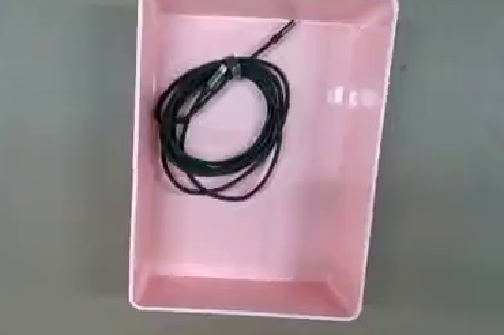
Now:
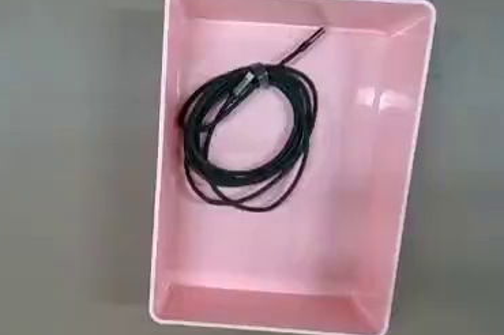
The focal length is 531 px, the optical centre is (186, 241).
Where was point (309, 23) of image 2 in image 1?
[280, 16]
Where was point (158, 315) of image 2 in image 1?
[138, 302]
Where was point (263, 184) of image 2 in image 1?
[239, 174]
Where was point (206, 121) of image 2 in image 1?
[181, 114]
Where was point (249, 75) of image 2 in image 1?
[223, 68]
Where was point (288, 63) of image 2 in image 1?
[260, 55]
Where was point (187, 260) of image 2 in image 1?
[165, 249]
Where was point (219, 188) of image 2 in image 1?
[196, 178]
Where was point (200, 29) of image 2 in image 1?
[174, 23]
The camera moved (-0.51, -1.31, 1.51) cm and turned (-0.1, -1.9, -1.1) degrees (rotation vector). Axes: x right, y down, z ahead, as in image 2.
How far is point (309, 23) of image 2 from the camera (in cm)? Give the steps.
Match in image 1: (280, 16)
Lens distortion: small
Corrected for the turn = (280, 16) rotated by (0.1, 1.9, 1.1) degrees = (303, 15)
Parallax in y = 15 - 23 = -8 px, too small to triangulate
Depth: about 55.7 cm
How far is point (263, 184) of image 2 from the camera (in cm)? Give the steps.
Match in image 1: (239, 174)
Lens distortion: small
Corrected for the turn = (239, 174) rotated by (0.1, 1.9, 1.1) degrees = (258, 174)
Parallax in y = 174 - 184 = -10 px
Pixels from centre = 174 - 241 = -67 px
Depth = (focal length * move down - pixels from centre * move ahead) / parallax = (531 * (-1.31) - (-67) * 1.51) / (-10) = (-695.61 - (-101.17)) / (-10) = -594.44 / (-10) = 59.4 cm
